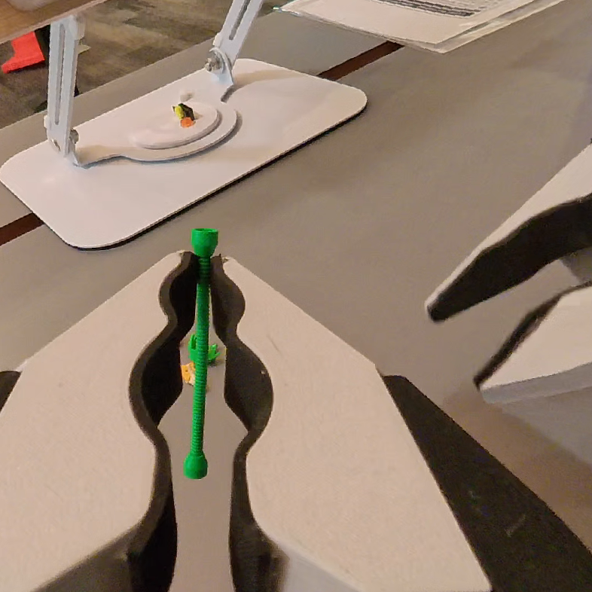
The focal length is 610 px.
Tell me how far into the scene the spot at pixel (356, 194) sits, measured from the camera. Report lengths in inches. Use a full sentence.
Seen from the camera, the spot at pixel (356, 194) lies at a depth of 13 in.
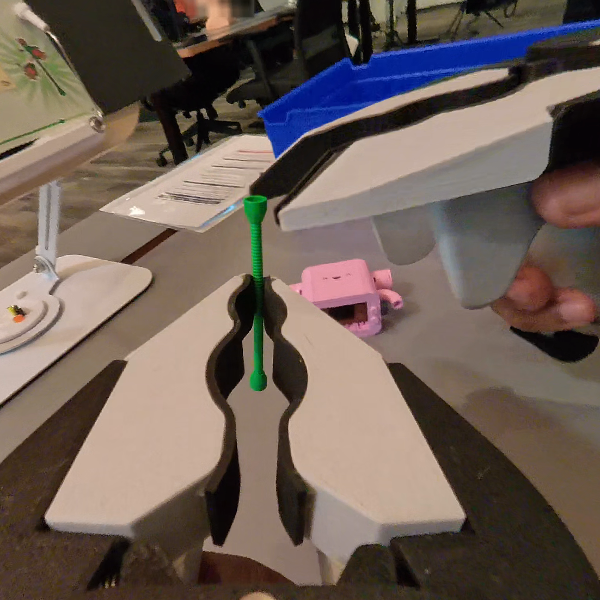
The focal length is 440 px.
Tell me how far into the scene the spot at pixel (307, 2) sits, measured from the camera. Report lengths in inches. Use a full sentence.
Seen from the camera, the spot at pixel (307, 2) lies at a depth of 76 in.
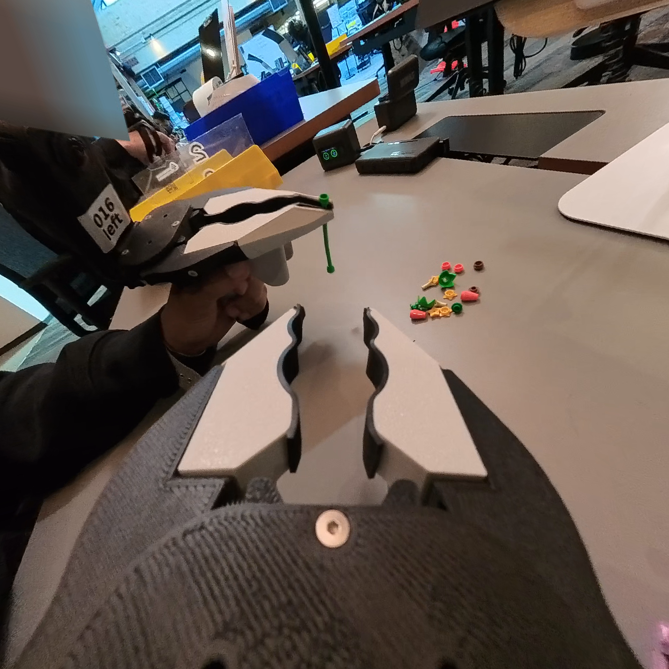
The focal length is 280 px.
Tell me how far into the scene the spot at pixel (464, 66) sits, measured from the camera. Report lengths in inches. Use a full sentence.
Seen from the camera, the spot at pixel (464, 66) lies at a depth of 94 in.
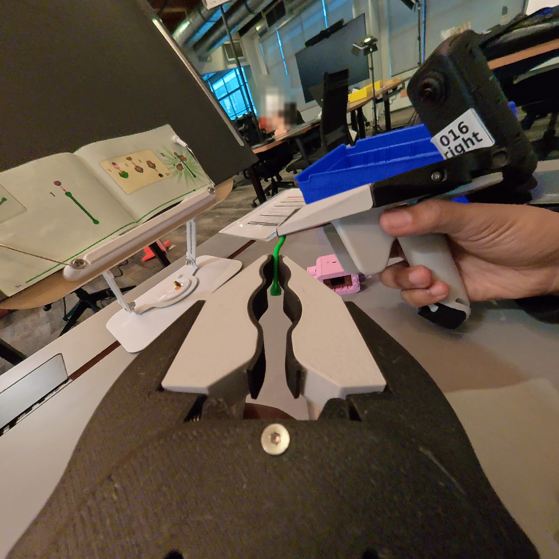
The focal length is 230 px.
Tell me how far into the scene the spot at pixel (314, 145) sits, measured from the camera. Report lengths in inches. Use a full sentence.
Seen from the camera, the spot at pixel (314, 145) lies at a depth of 99 in.
